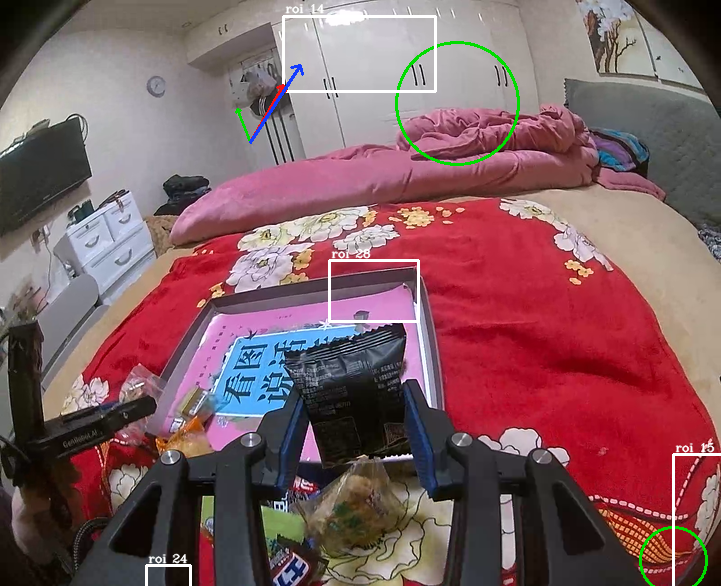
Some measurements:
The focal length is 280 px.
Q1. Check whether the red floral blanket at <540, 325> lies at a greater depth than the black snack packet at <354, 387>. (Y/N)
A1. Y

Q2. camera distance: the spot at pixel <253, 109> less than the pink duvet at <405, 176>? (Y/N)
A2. N

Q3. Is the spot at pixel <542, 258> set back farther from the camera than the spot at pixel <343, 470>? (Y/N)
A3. Y

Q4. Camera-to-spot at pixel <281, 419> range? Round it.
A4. From where the picture was taken, the spot at pixel <281, 419> is about 9 centimetres away.

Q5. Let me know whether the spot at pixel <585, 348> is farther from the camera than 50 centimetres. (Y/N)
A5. N

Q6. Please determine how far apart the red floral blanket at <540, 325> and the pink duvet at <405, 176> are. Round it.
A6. In the real scene, the red floral blanket at <540, 325> and the pink duvet at <405, 176> are separated by 51 centimetres, point to point.

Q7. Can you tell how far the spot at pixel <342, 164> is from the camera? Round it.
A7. Seen from the camera, the spot at pixel <342, 164> lies at a depth of 68 centimetres.

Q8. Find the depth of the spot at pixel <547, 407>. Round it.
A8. As far as I can tell, the spot at pixel <547, 407> is 18 centimetres from the camera.

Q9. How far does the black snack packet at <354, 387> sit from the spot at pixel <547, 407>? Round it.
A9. The spot at pixel <547, 407> and the black snack packet at <354, 387> are 18 centimetres apart.

